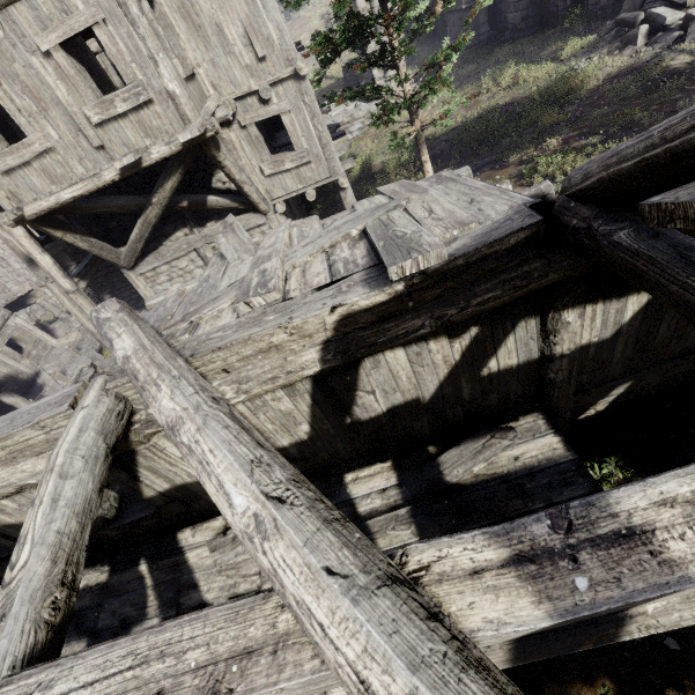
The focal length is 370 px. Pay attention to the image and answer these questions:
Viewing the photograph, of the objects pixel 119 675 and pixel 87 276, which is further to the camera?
pixel 87 276

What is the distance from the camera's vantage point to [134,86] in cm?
682

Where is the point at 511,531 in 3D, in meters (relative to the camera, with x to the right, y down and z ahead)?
(0.74, 0.83, 1.70)

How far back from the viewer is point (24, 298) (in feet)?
59.4

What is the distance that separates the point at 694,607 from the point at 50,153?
427 inches

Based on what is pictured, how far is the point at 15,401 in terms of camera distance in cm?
1368

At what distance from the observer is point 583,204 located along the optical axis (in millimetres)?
3013

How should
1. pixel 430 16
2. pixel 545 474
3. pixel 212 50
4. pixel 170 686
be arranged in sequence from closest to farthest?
pixel 170 686 → pixel 545 474 → pixel 212 50 → pixel 430 16

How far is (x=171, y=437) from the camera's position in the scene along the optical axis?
2.36 m

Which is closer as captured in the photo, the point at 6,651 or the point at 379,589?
the point at 379,589

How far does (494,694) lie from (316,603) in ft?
2.10

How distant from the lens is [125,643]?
1.90m

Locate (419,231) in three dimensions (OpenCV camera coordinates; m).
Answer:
(0.67, -1.09, 3.48)

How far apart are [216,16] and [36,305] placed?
26.0m

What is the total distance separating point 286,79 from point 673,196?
9777mm

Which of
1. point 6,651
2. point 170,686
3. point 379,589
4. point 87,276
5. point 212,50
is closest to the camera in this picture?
point 379,589

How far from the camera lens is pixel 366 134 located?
69.8 feet

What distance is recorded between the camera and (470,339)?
4108mm

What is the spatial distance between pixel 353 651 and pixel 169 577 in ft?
17.6

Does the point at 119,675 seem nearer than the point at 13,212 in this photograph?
Yes

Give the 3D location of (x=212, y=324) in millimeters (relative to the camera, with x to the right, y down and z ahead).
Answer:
(-1382, -240, 3733)

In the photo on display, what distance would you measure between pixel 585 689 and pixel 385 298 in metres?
4.96

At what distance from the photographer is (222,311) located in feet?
12.9
